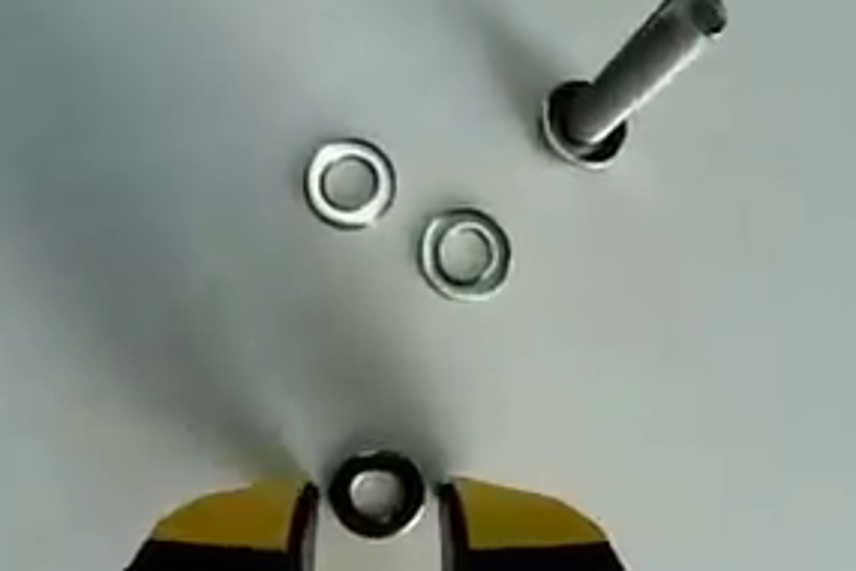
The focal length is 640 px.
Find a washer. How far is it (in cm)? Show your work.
Pixel: (349, 151)
Endpoints: (304, 184), (394, 184)
Apparent size = 394 - 304 = 90 px
True size ≈ 1.8 cm
Depth = focal length * true size / apparent size = 640 * 1.8 / 90 = 12.8 cm
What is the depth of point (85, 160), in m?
0.132
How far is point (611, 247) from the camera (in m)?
0.126
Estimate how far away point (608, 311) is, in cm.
12.4
